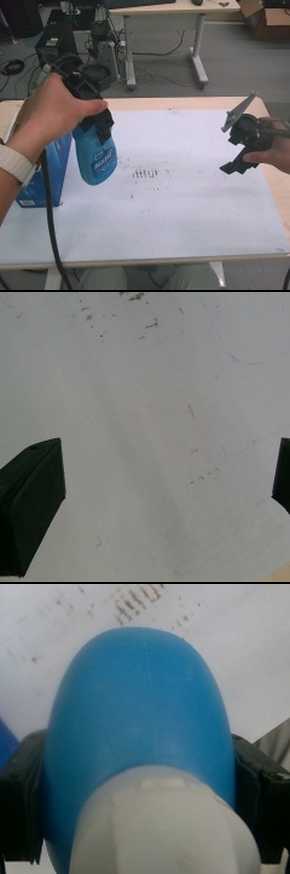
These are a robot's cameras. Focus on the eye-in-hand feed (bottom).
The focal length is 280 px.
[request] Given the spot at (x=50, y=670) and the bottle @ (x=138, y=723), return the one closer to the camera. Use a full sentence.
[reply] In the depth comparison of the spot at (x=50, y=670) and the bottle @ (x=138, y=723), the closer one is the bottle @ (x=138, y=723).
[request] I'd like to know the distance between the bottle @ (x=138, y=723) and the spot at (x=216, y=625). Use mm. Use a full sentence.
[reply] From the bottle @ (x=138, y=723) to the spot at (x=216, y=625) it is 330 millimeters.
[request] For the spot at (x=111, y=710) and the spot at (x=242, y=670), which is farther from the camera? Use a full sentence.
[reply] Of the pair the spot at (x=111, y=710) and the spot at (x=242, y=670), the one farther out is the spot at (x=242, y=670).
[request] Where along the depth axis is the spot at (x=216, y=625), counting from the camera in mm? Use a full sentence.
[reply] From where the picture was taken, the spot at (x=216, y=625) is about 367 millimeters away.
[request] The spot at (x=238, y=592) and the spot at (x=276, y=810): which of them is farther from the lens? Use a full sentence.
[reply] In this photo, of the spot at (x=238, y=592) and the spot at (x=276, y=810), the more distant one is the spot at (x=238, y=592).
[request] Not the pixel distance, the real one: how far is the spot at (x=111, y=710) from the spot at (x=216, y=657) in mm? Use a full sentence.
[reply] Measured point to point, the spot at (x=111, y=710) and the spot at (x=216, y=657) are 323 millimeters apart.
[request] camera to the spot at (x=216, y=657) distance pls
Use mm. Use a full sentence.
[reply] From the viewpoint of this photo, the spot at (x=216, y=657) is 373 millimeters away.
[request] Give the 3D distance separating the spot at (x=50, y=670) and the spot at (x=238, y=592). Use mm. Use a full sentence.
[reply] The actual distance between the spot at (x=50, y=670) and the spot at (x=238, y=592) is close to 251 millimeters.
